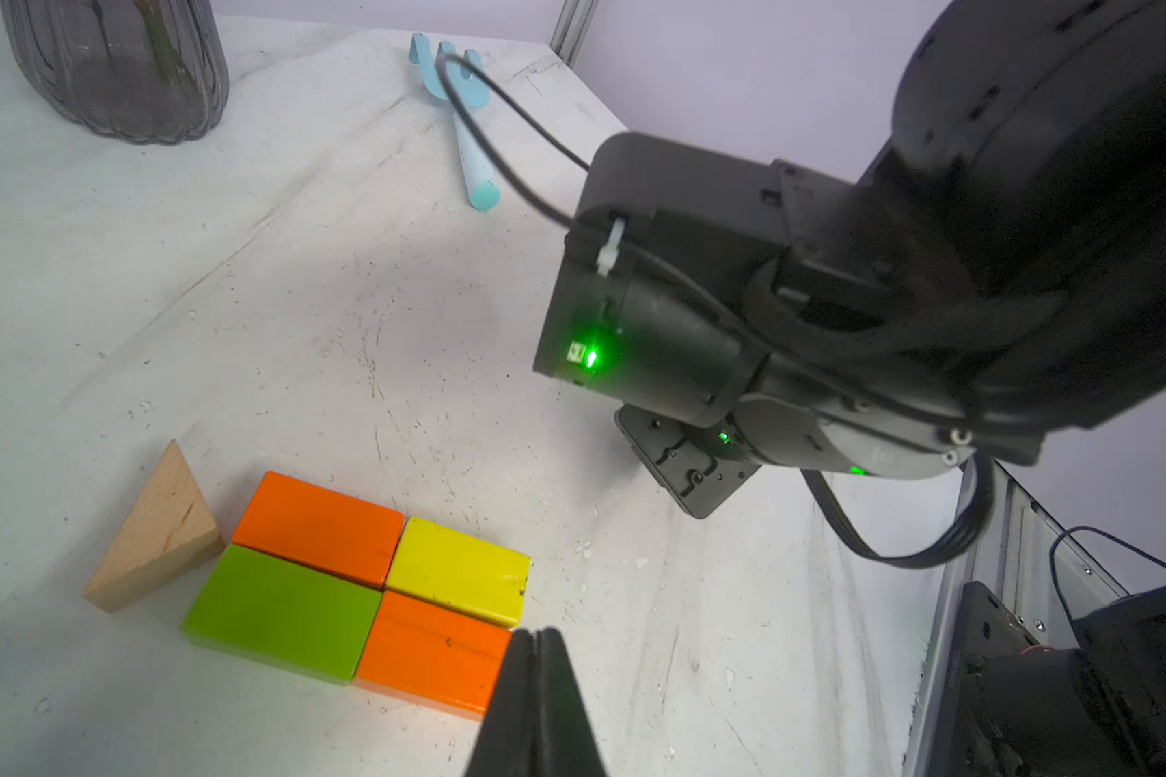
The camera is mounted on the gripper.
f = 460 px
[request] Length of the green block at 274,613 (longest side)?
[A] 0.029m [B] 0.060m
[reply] B
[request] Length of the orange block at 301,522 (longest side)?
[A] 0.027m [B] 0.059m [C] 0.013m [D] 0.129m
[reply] B
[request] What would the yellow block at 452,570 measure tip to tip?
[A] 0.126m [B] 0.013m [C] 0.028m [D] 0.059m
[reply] D
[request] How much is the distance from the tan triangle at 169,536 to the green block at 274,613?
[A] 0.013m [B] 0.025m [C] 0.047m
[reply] C
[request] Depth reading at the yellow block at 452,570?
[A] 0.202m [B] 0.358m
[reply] A
